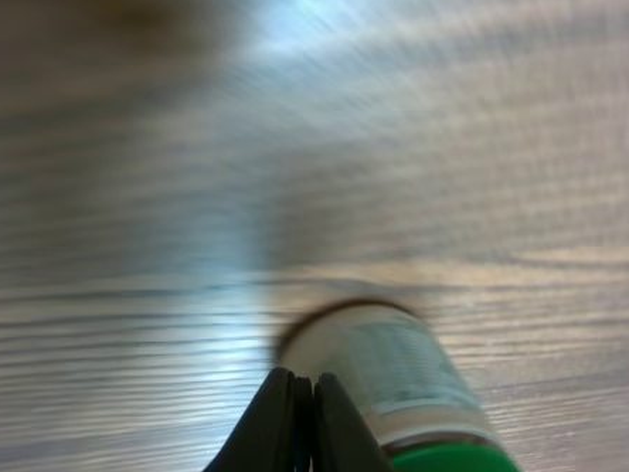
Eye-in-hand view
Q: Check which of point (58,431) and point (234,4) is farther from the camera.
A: point (58,431)
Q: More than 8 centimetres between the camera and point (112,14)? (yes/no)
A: yes
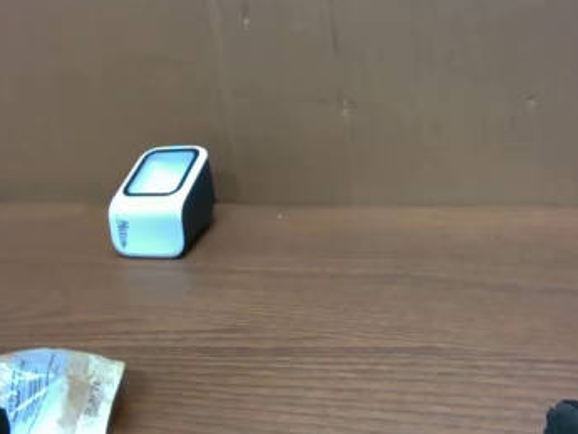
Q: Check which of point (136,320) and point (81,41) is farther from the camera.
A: point (81,41)
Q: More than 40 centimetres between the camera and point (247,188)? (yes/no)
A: yes
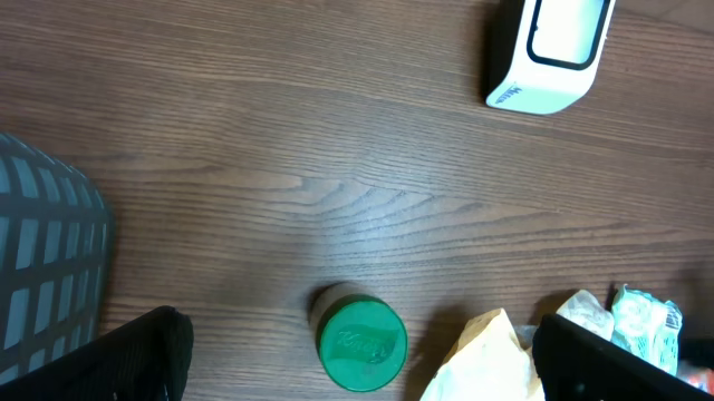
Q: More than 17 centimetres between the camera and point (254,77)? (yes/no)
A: yes
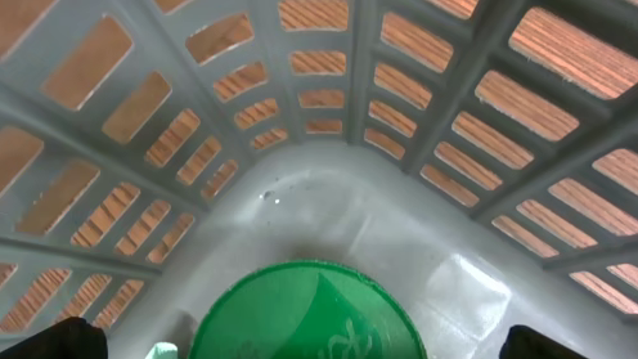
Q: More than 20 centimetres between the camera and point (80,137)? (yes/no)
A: no
